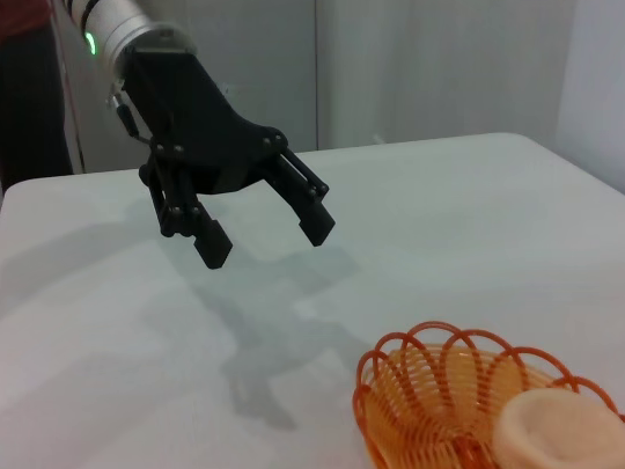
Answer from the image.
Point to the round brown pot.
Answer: not visible
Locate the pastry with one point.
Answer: (560, 442)
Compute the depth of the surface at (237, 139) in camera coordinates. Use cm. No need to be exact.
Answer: 39
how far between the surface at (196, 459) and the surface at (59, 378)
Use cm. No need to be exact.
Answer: 12
